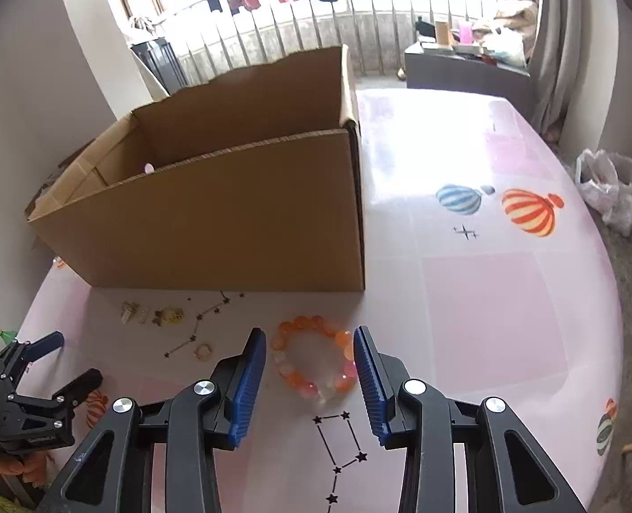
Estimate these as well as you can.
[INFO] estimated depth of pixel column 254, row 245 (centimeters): 14.4
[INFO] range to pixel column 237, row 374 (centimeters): 8.3
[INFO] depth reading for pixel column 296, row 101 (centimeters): 23.7
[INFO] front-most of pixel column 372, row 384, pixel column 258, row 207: pixel column 372, row 384
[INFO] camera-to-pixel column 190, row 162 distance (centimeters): 10.3
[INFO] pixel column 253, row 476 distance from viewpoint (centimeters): 10.9
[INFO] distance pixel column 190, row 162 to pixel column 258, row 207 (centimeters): 3.7
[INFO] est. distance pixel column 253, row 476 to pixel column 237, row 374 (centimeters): 8.3
